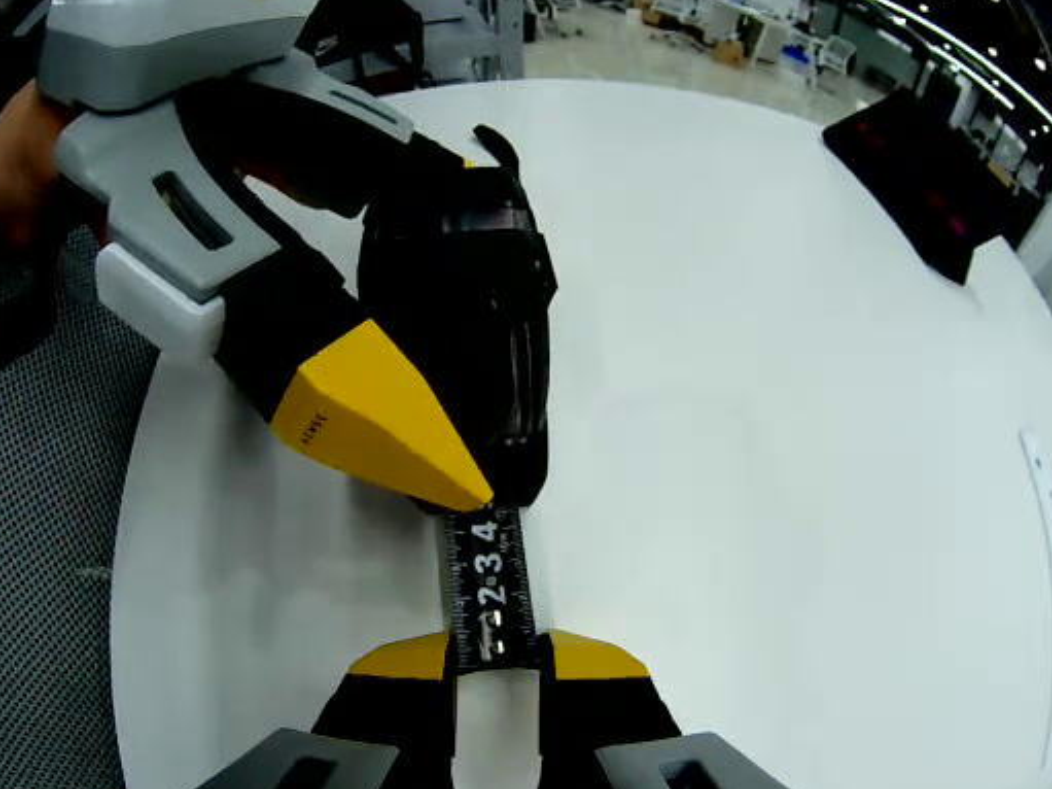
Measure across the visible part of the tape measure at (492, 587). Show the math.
Real span ≈ 2.2 cm
Endpoints: (447, 594), (527, 583)
Span in pixels = √((527 − 447)² + (594 − 583)²) = 81 px
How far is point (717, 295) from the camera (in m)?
0.190
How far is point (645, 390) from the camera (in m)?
0.168
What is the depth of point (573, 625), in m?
0.129
